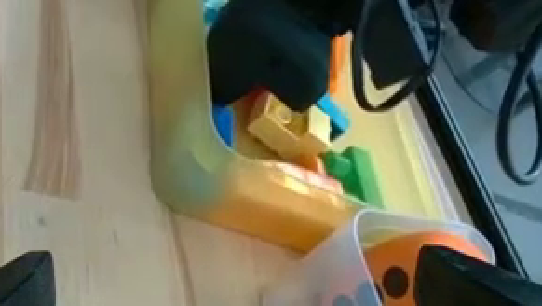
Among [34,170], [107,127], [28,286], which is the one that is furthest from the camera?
[107,127]

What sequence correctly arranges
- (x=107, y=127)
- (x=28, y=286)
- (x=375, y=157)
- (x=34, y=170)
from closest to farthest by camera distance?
(x=28, y=286) → (x=34, y=170) → (x=107, y=127) → (x=375, y=157)

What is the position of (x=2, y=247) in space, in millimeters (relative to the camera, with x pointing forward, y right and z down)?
(258, -120, 42)

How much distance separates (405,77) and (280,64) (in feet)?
0.315

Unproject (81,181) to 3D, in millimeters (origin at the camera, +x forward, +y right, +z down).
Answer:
(308, -100, 15)

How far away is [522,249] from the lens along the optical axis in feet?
8.820

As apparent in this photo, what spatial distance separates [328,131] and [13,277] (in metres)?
0.359

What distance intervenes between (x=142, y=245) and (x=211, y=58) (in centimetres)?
10.5

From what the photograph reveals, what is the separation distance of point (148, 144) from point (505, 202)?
107.80 inches

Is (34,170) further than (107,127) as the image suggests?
No

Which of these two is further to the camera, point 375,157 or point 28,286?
point 375,157

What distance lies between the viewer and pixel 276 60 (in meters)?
0.306

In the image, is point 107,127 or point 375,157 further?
point 375,157

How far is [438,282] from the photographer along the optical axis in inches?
4.05

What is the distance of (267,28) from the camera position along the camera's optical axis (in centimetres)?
30.3

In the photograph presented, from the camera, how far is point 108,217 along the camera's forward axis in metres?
0.308

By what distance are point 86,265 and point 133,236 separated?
35 mm

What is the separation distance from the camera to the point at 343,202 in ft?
1.214

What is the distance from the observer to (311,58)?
1.008ft

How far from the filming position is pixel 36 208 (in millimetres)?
280

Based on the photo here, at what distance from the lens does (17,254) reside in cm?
26.1

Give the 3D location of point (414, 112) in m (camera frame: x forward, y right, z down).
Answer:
(0.638, 0.142, -0.040)
